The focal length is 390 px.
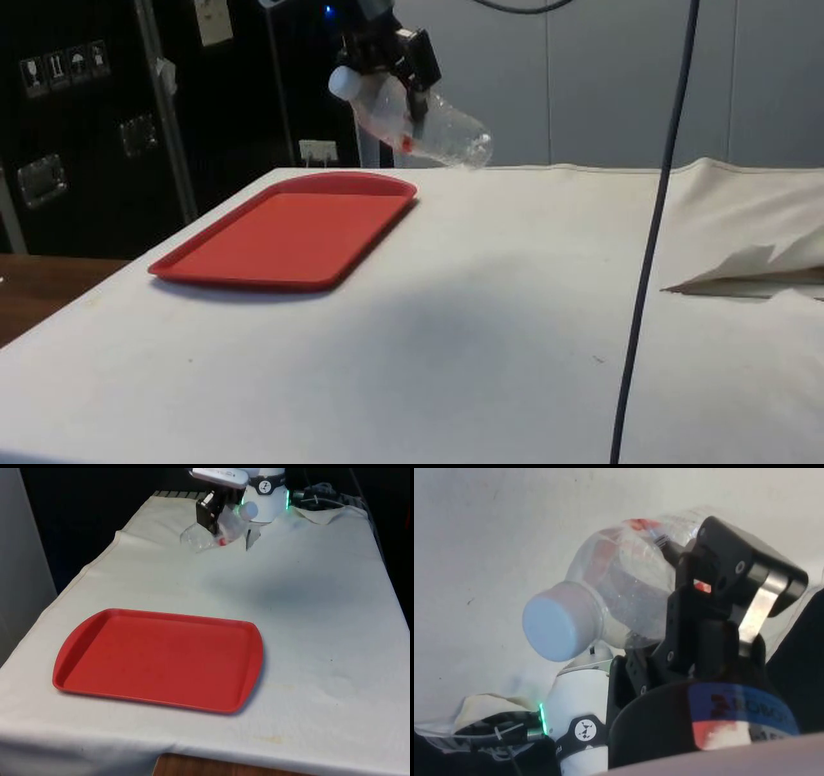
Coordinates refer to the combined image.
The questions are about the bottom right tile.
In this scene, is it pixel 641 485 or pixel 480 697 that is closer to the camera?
pixel 641 485

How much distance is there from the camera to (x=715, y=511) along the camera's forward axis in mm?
487

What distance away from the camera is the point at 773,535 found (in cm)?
55.4

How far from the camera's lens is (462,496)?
1.274ft

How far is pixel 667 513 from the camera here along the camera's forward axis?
469mm

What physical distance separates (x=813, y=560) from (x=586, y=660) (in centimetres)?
41.3

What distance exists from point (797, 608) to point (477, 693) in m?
0.632

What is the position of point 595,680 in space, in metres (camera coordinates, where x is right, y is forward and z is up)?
(-0.048, 0.728, -0.096)

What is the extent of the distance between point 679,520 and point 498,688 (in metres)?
0.464

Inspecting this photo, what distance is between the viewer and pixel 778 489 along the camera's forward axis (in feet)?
1.575

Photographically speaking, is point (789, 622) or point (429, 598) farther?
point (789, 622)

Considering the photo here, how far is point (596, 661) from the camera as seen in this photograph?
71.7 cm

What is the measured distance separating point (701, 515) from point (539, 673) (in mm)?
386

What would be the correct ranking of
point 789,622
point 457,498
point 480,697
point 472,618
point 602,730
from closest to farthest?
point 457,498, point 472,618, point 602,730, point 480,697, point 789,622

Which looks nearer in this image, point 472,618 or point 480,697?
point 472,618

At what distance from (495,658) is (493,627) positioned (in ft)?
0.299

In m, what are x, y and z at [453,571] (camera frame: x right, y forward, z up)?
(-0.198, 0.468, 0.068)

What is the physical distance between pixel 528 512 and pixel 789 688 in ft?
2.847

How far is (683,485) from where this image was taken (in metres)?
0.440

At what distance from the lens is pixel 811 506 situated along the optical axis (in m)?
0.522

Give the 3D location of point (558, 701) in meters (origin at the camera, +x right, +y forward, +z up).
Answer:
(-0.112, 0.706, -0.131)

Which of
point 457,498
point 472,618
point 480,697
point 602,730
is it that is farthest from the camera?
point 480,697

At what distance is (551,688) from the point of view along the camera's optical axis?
707mm
